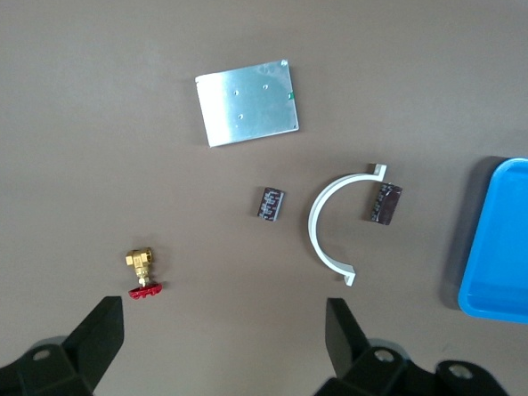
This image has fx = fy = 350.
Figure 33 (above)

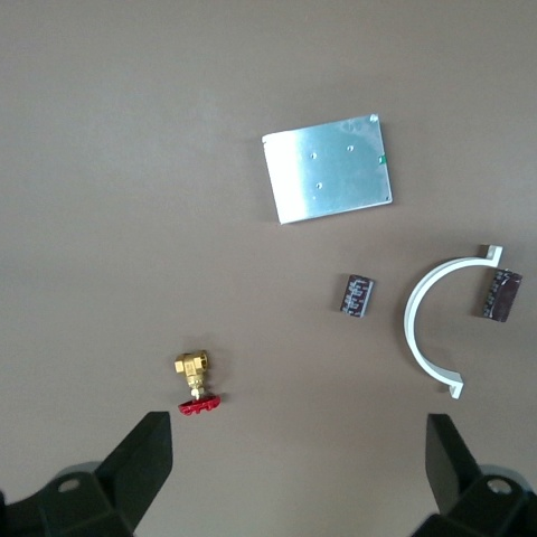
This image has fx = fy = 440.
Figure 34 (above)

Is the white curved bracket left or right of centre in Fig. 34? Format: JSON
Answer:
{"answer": "right"}
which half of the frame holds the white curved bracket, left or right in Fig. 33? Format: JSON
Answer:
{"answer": "right"}
